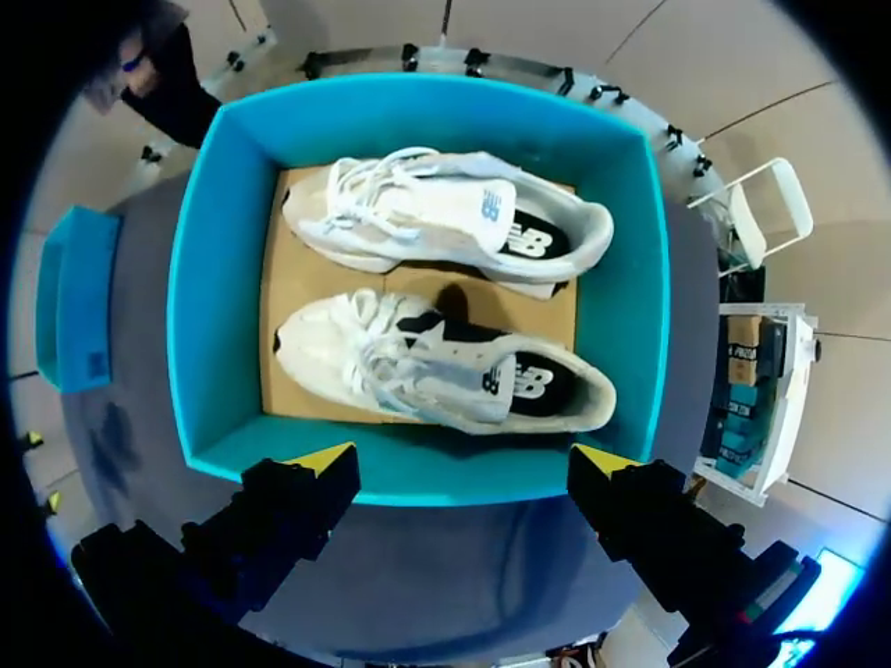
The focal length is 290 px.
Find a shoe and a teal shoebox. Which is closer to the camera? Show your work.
Shoe: pixel (366, 348), depth ≈ 19.9 cm
Teal shoebox: pixel (267, 132), depth ≈ 17.4 cm
Comparison: 17.4 < 19.9
Closer: teal shoebox
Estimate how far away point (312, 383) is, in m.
0.22
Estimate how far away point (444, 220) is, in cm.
19.7
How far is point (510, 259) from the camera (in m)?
0.21
